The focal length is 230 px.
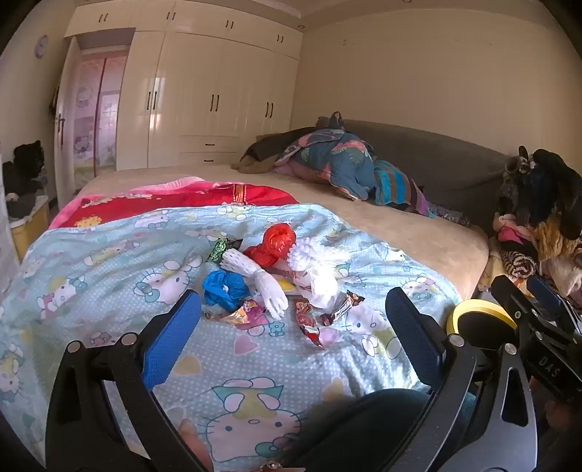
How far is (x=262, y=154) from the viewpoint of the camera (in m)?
1.635

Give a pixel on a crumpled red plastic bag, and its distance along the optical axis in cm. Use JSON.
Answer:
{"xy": [272, 243], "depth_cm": 33.3}

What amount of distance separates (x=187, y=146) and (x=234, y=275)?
2.616 m

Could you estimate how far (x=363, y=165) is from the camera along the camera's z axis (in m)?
1.192

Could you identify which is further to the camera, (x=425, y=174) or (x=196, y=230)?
(x=425, y=174)

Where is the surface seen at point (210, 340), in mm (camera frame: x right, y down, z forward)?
(-101, 132, 251)

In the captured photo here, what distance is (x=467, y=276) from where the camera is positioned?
0.571m

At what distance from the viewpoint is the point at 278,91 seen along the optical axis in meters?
2.751

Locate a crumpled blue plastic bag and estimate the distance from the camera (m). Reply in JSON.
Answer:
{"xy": [226, 288], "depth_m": 0.316}

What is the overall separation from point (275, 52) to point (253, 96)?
79.9cm

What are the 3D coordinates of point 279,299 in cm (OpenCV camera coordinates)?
(-1.6, 8.6, 29.9)

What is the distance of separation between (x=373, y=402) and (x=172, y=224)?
21.64 inches

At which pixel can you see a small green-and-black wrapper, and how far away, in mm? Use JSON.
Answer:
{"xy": [218, 249], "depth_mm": 353}

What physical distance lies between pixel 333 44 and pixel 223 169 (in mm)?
2348

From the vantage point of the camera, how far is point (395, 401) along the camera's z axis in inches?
6.38

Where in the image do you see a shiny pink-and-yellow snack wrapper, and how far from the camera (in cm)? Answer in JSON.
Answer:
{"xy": [243, 313], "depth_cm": 28.7}

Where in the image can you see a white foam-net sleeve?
(242, 263)

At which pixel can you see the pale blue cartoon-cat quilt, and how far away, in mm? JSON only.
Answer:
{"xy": [106, 262], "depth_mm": 318}

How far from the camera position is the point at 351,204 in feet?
3.767

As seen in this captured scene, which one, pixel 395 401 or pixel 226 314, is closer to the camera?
pixel 395 401

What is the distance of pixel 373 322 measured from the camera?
0.313 metres

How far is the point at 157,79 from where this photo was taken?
5.787 feet

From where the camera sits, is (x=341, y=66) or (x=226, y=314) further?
(x=341, y=66)
